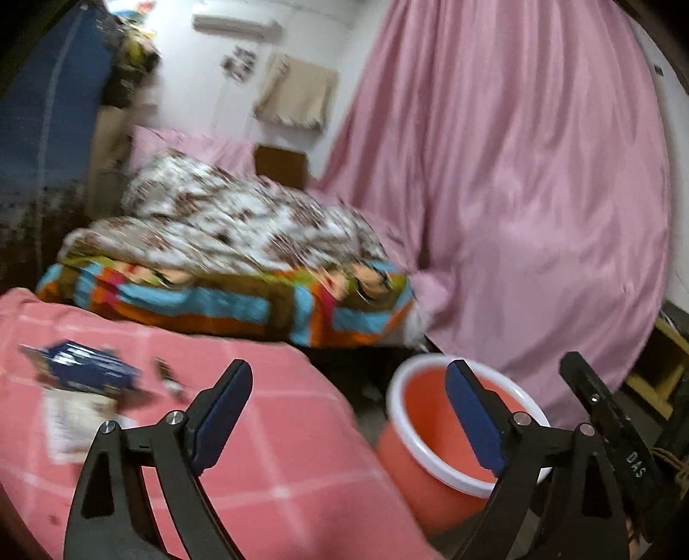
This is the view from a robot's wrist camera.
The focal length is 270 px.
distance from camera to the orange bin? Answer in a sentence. The camera depth at the orange bin is 0.215 m.
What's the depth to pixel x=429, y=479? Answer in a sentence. Along the camera's viewing axis, pixel x=429, y=479 is 0.240 m out.
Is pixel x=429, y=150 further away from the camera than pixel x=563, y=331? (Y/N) Y
